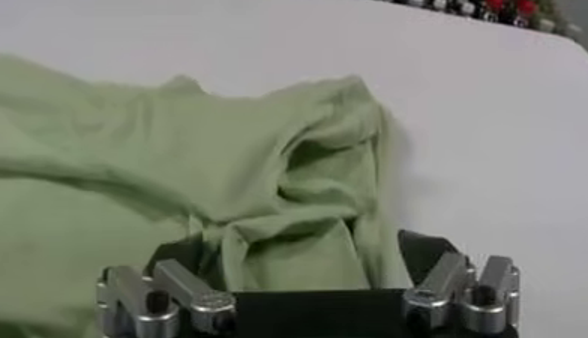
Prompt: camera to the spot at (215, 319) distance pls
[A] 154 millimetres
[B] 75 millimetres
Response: [A]

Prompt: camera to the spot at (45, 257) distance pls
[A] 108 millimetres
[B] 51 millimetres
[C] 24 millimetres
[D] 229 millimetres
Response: [D]

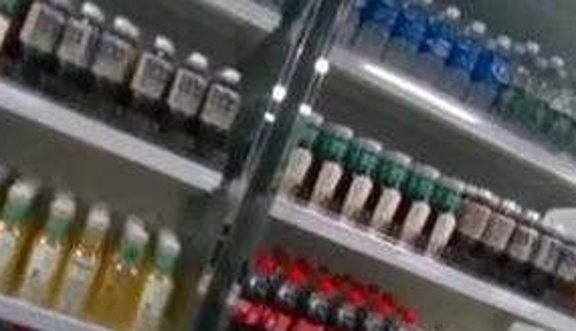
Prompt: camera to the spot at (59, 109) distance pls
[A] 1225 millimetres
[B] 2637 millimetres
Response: [A]

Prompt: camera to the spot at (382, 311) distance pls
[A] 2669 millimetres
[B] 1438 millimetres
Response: [B]

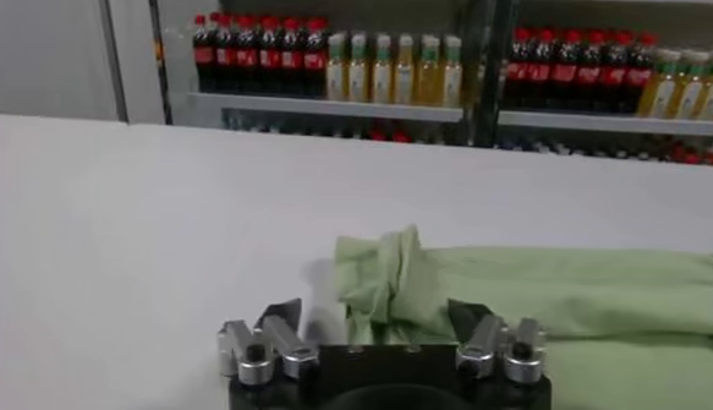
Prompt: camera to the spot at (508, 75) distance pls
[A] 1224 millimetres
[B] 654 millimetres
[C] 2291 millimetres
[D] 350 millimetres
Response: [A]

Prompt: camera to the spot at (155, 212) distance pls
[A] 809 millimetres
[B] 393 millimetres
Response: [B]

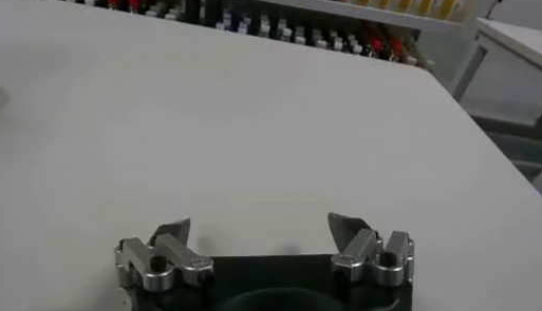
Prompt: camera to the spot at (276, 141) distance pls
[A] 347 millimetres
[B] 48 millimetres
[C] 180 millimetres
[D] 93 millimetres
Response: [A]

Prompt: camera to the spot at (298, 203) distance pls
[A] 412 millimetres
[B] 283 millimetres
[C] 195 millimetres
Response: [B]

